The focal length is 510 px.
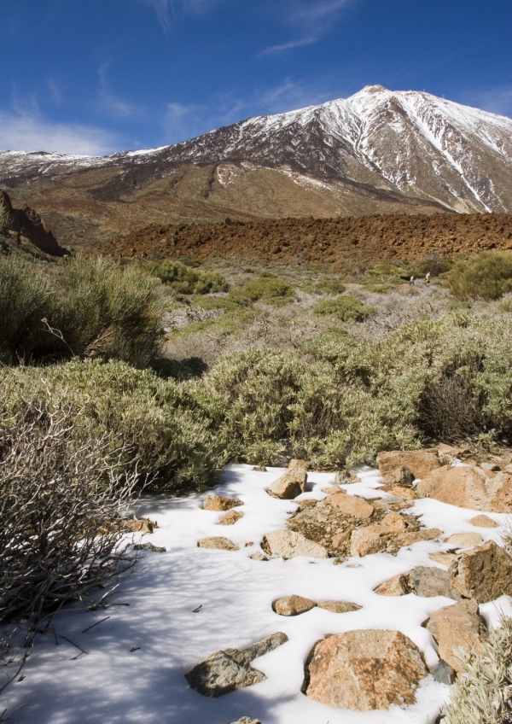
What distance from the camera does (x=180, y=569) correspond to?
1991 mm

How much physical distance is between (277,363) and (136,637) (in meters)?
2.79

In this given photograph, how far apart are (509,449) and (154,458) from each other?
2.54m

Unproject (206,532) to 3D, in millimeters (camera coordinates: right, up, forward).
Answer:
(-235, -816, 2428)

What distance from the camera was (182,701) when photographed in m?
1.28

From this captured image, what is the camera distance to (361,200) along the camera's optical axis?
6094cm

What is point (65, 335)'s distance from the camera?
223 inches

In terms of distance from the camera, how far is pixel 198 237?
76.2 ft

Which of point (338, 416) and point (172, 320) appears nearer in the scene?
point (338, 416)

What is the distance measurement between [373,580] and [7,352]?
4.26 metres

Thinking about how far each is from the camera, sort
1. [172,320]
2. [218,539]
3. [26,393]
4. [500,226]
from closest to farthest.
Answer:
[218,539] < [26,393] < [172,320] < [500,226]

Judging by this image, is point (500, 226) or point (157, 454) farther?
point (500, 226)

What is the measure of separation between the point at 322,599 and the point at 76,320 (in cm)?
481

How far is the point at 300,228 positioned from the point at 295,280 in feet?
27.1

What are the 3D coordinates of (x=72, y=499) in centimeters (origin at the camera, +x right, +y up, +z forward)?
(-59, -44, 161)

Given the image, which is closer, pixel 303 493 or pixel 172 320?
pixel 303 493

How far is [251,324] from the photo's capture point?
8531mm

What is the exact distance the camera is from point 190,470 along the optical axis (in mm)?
2906

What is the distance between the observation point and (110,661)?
1367mm

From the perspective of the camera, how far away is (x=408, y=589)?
6.04 ft

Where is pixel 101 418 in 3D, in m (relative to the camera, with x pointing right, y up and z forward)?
(-0.89, -0.33, 2.93)

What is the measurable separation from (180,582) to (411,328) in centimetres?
406

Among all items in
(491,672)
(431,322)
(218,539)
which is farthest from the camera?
(431,322)
